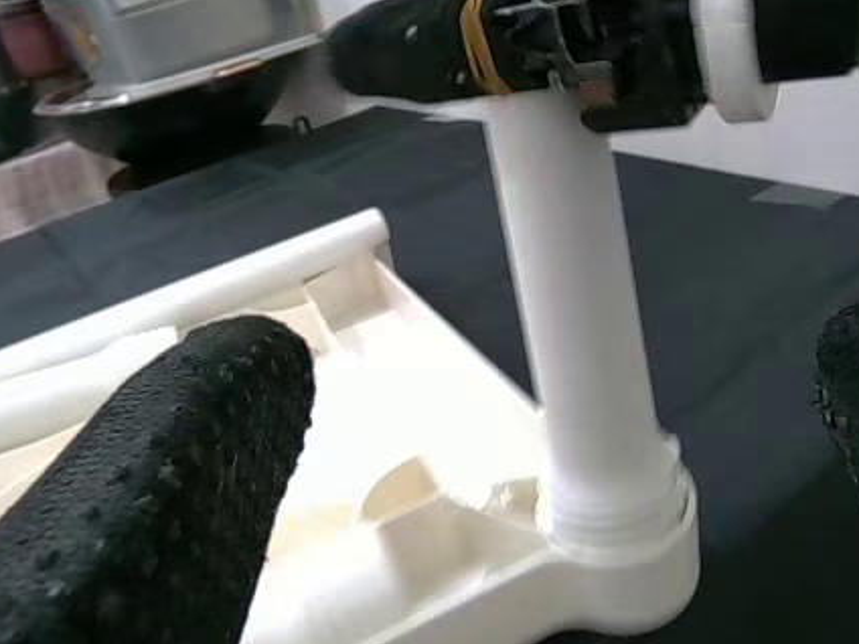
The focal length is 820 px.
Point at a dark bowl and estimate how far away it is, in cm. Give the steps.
Pixel: (203, 120)
Edges: (67, 136), (275, 103)
Size in the image = sqrt((275 - 67)^2 + (136 - 103)^2) = 211 px
True size: about 23.8 cm
Distance = focal length * true size / size in the image = 820 * 23.8 / 211 = 92.5 cm
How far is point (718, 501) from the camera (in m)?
0.304
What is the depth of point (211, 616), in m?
0.072
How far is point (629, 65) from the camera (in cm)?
18.3
